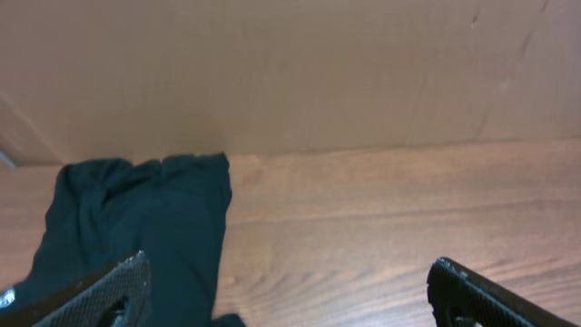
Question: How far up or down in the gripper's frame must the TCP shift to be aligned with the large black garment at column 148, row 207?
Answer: Shift 0.189 m down.

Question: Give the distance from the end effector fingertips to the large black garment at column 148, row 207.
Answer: 0.424 m, roughly.

